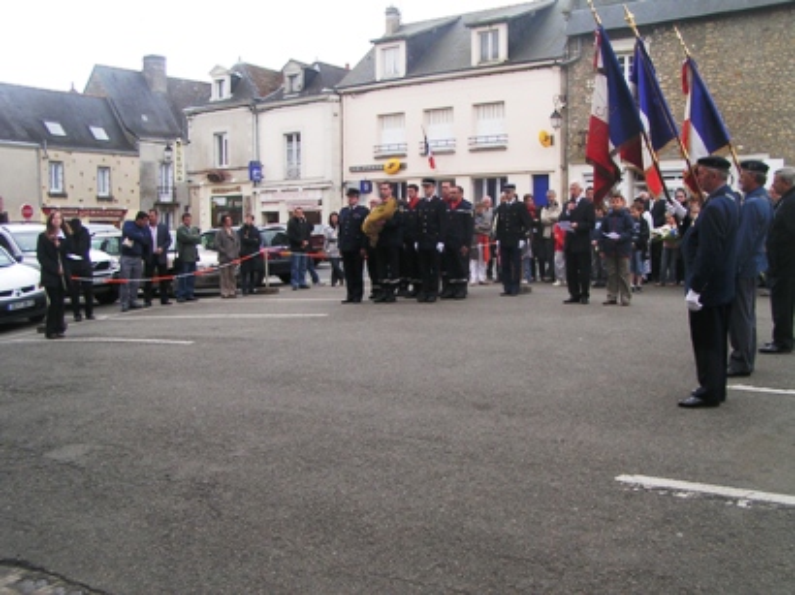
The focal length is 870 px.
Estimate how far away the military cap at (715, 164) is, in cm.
604.7
